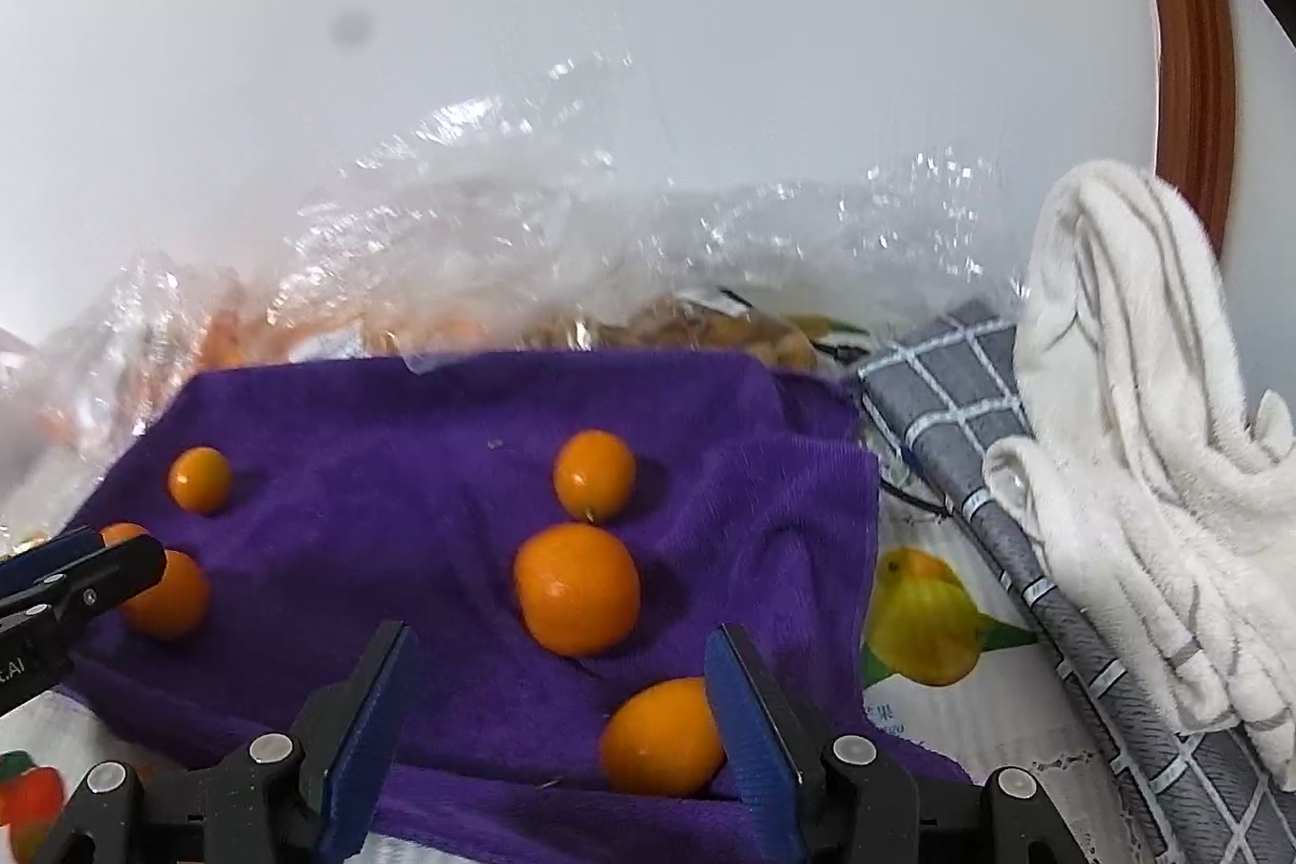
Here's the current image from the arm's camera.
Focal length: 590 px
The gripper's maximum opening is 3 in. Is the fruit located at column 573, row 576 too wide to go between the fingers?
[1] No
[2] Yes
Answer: [1]
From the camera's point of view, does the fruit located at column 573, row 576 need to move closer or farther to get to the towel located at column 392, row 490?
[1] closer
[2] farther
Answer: [2]
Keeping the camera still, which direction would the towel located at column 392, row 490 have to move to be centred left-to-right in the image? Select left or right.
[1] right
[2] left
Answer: [1]
